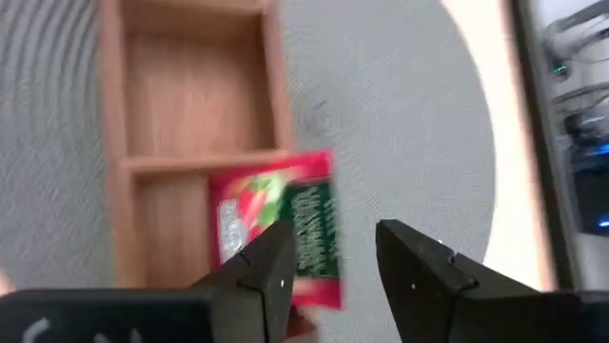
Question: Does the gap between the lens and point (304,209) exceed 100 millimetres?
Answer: Yes.

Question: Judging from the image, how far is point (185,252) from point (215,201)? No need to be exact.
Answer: 28 millimetres

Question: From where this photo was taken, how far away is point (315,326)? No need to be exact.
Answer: Approximately 135 millimetres.

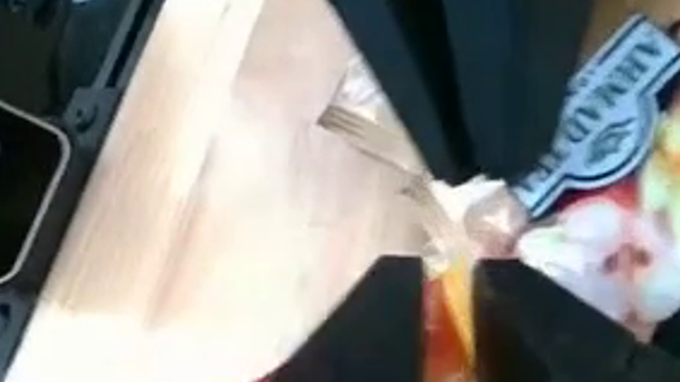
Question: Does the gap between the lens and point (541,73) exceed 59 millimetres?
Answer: Yes.

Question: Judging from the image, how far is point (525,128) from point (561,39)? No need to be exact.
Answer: 13 millimetres

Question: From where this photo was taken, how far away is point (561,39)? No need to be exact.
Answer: Approximately 104 millimetres.

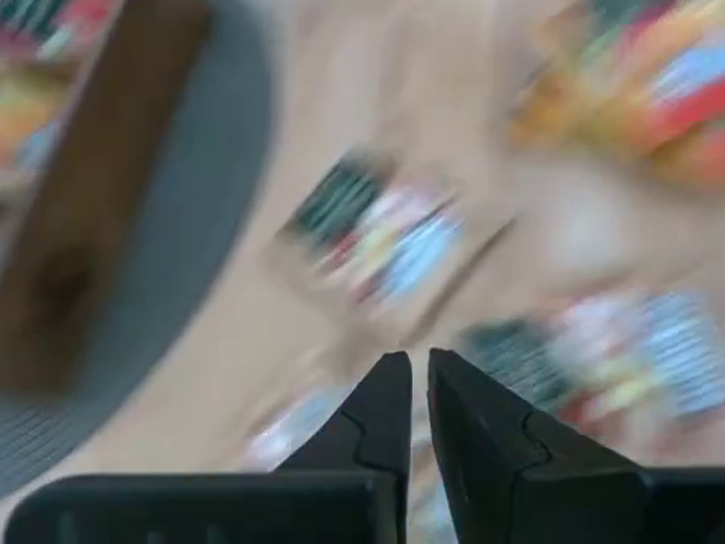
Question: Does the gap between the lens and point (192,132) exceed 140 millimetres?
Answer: Yes.

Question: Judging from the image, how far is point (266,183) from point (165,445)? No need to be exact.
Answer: 118 millimetres

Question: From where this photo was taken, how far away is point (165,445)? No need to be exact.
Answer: Approximately 188 millimetres.

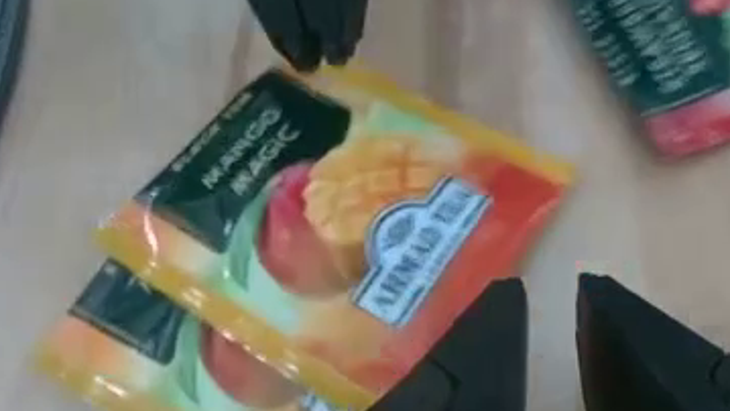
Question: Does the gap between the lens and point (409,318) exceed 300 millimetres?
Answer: No.

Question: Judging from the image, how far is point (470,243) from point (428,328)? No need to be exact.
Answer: 19 millimetres

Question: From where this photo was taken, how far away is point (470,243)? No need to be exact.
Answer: Approximately 129 millimetres.

